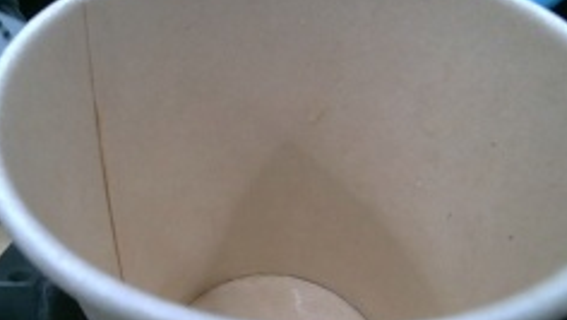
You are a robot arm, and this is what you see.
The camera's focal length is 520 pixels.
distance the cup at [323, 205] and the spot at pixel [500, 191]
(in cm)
5.4 cm
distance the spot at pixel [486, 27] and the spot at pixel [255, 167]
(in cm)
6.2 cm
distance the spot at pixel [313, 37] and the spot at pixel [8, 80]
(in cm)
5.7 cm
